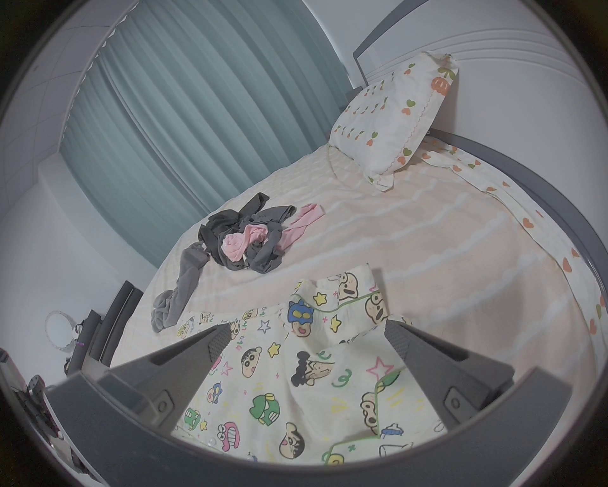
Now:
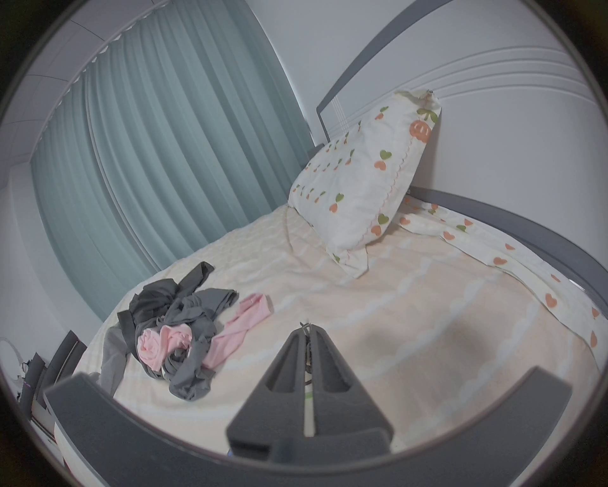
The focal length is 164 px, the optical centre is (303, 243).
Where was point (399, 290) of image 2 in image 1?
[412, 198]
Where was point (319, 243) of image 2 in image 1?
[358, 171]
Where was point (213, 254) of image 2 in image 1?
[265, 188]
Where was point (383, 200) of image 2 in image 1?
[407, 137]
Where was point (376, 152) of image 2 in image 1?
[403, 101]
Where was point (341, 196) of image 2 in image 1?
[376, 134]
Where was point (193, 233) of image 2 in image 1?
[239, 177]
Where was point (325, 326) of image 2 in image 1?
[360, 216]
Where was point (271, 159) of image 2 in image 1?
[310, 102]
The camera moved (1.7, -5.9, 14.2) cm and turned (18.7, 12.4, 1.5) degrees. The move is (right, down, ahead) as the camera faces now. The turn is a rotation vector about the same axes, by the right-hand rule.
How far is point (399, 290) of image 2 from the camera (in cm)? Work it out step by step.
In image 1: (412, 198)
Lens distortion: too large to triangulate
Depth by eye ≈ 21.1 cm
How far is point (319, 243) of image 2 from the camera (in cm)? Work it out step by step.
In image 1: (358, 171)
Lens distortion: too large to triangulate
Depth by eye ≈ 40.1 cm
